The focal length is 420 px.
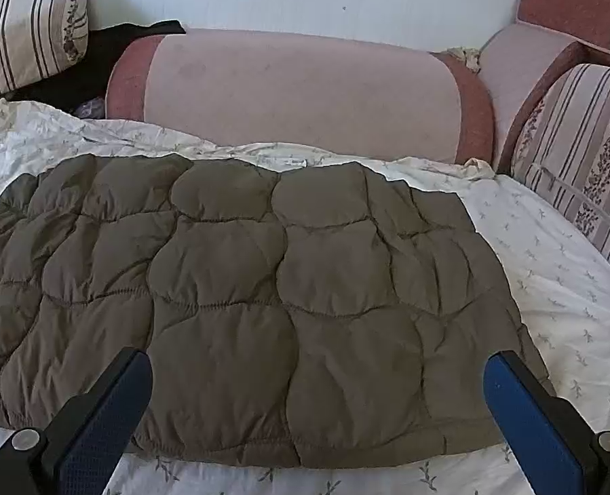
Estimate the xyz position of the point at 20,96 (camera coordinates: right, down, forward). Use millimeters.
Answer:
(-607, -312, 692)

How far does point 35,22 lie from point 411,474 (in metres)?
0.92

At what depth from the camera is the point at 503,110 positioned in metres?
0.82

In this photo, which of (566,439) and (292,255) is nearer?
(566,439)

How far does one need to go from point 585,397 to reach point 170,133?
75.7cm

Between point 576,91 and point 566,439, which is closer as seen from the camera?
point 566,439

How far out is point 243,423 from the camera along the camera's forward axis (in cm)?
23.1

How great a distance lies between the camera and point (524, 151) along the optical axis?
77.2cm

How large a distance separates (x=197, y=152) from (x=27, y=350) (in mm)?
556

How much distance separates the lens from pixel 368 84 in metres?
0.76

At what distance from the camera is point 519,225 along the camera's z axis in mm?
639

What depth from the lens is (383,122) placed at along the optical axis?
2.521 feet

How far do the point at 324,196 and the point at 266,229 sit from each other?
72 millimetres

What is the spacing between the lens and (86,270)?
0.29 meters

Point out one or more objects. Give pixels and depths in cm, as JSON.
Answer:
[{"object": "puffy olive-brown quilted jacket", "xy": [224, 301], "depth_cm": 28.3}]

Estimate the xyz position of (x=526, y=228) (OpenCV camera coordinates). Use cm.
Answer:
(37.2, -3.0, 63.3)

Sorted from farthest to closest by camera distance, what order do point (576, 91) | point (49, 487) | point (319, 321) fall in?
point (576, 91) → point (319, 321) → point (49, 487)

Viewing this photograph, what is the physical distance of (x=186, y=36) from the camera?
30.64 inches
